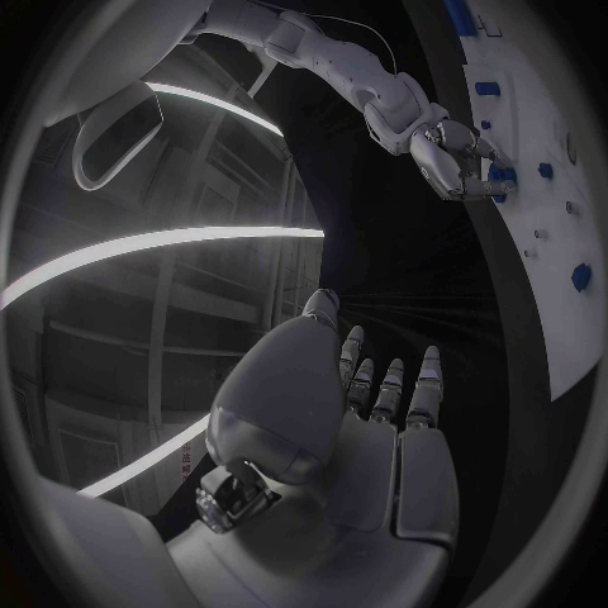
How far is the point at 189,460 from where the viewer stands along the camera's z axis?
1.609 meters

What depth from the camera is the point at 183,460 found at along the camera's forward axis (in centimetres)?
154.8

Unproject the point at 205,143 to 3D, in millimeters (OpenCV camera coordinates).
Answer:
(-1405, -1781, 1763)

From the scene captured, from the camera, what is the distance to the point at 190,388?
6.274 ft

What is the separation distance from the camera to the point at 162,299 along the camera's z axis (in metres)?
1.390

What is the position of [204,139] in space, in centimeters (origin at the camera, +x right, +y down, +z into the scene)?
(-142.8, -183.0, 174.3)

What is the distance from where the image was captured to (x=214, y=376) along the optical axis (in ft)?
7.089

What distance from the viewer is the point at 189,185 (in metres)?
1.662

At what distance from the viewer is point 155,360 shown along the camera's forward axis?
51.80 inches

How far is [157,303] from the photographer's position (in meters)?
1.351

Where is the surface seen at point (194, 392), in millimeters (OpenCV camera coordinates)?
(-1532, 973, 1943)

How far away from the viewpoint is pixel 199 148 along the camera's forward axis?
5.596 feet
